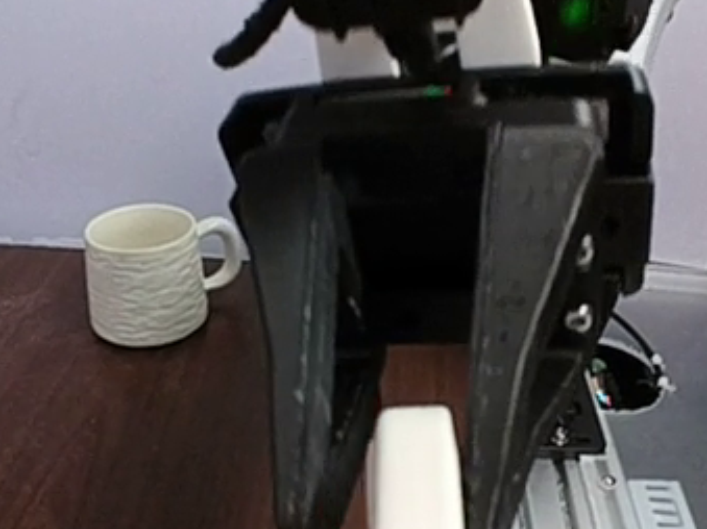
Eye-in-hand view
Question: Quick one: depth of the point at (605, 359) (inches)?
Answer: 21.5 inches or so.

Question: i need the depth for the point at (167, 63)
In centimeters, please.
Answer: It's about 65.9 centimeters away.

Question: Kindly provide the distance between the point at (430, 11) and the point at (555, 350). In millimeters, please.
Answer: Looks like 79 millimeters.

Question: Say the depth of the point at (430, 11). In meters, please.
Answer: Close to 0.118 meters.

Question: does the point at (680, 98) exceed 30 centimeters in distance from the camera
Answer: Yes

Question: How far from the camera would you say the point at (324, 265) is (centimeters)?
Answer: I'd estimate 13.2 centimeters.

